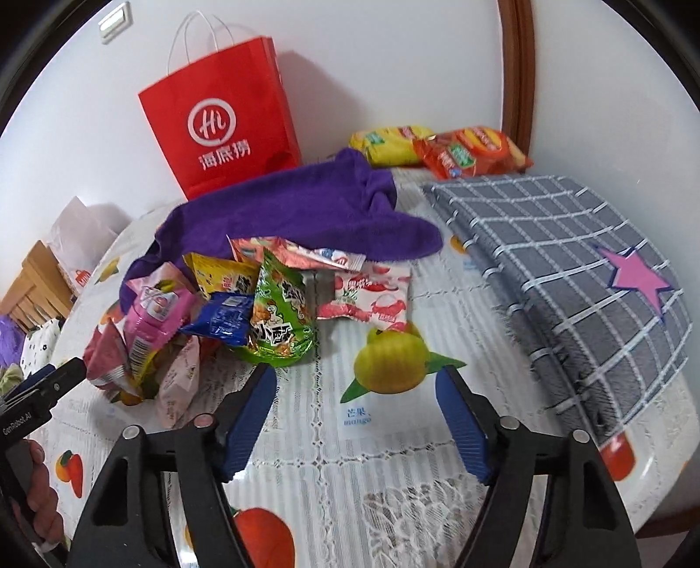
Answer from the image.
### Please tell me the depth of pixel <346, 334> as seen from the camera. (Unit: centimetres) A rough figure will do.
21 cm

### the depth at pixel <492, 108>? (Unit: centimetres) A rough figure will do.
44 cm

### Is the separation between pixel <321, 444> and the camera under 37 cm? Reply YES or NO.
YES

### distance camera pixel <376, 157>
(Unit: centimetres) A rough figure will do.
39 cm

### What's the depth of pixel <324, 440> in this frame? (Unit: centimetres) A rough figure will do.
15 cm

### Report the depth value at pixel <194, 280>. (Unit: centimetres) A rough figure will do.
25 cm

